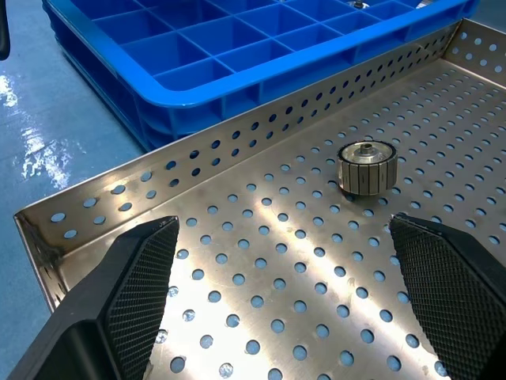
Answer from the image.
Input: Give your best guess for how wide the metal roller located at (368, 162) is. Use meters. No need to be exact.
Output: It's about 0.04 m across.
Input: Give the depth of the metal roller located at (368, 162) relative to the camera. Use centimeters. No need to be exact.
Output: 19 cm, roughly.
